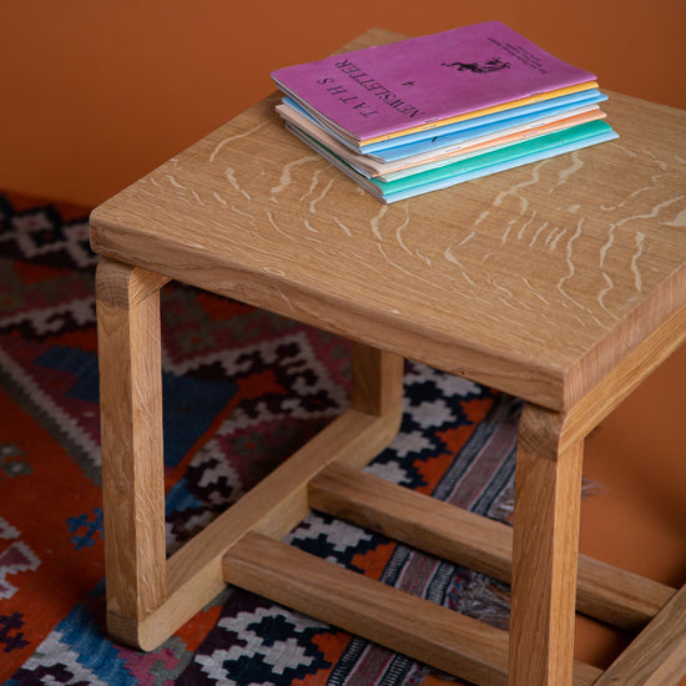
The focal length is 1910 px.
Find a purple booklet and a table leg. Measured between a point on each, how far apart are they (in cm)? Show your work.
Purple booklet: pixel (427, 79), depth ≈ 147.9 cm
Table leg: pixel (130, 439), depth ≈ 145.6 cm
Gap in the image plane ≈ 36.0 cm
Depth gap = 147.9 - 145.6 = 2.3 cm
Distance = sqrt(gap in the image plane^2 + depth gap^2) = sqrt(36.0^2 + 2.3^2) = 36.1 cm
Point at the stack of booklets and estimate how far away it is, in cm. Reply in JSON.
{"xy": [442, 109], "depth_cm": 142.3}
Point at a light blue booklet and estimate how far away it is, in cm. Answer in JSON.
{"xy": [474, 164], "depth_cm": 143.2}
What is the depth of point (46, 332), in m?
1.999
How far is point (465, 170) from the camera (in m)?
1.428
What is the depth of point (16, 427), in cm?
183.3
